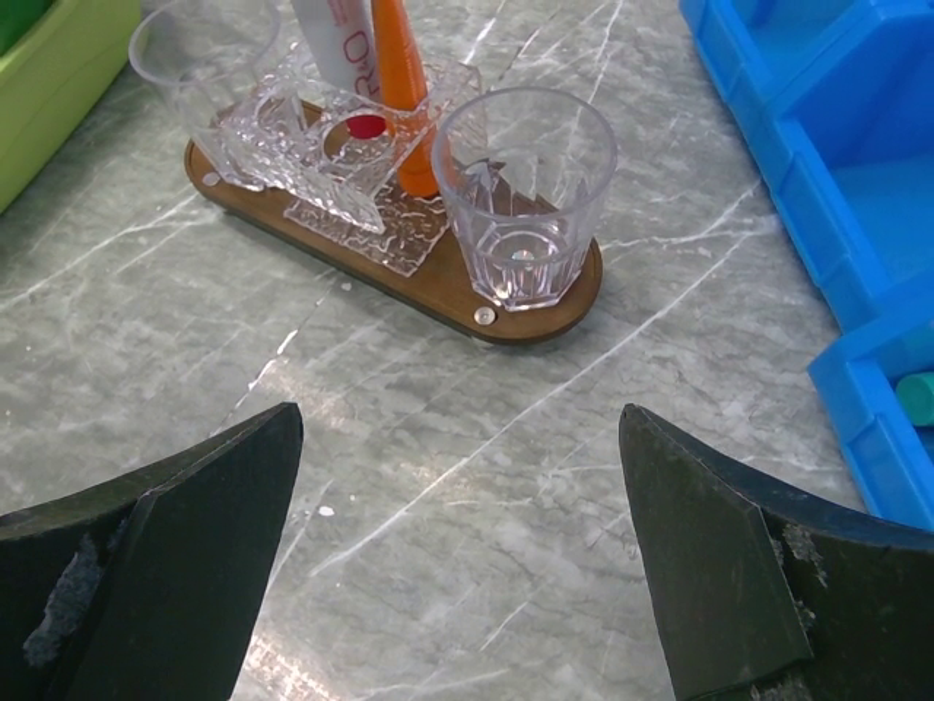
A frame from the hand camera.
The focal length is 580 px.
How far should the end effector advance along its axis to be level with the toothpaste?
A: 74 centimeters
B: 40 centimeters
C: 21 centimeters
C
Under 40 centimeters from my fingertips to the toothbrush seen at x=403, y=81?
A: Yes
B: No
A
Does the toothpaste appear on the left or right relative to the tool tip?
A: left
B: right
A
